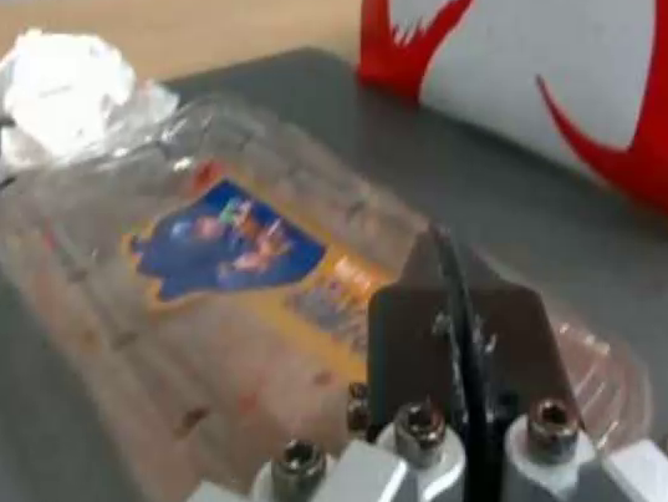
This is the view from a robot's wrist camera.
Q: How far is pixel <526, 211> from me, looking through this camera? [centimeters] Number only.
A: 28.2
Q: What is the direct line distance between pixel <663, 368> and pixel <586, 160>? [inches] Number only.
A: 4.7
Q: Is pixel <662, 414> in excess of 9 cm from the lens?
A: yes
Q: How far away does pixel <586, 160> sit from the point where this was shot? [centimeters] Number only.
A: 29.9
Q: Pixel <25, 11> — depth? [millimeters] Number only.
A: 535
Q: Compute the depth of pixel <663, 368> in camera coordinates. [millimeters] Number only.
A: 199
